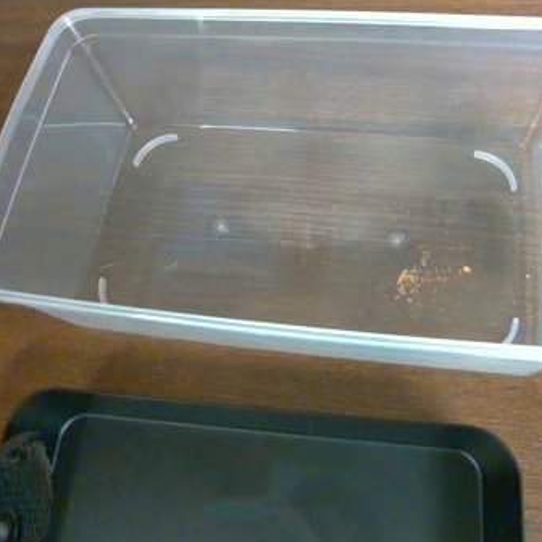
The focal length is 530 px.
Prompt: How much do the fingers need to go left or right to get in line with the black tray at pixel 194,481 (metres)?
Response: 0.065 m left

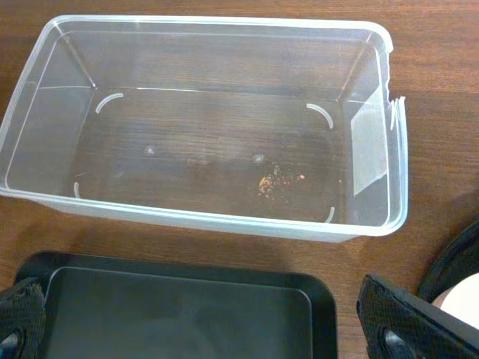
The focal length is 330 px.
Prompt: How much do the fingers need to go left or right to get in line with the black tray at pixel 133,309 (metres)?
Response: 0.065 m left

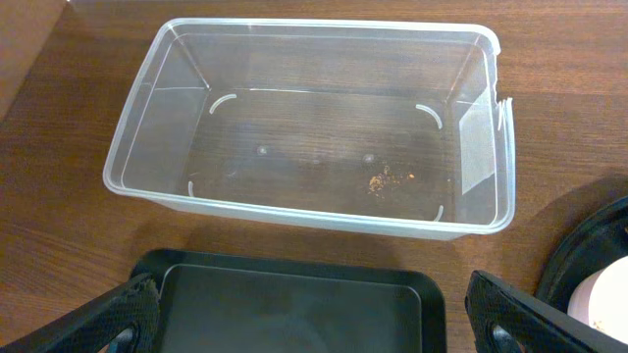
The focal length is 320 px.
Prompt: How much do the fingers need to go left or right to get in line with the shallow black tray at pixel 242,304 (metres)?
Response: 0.069 m left

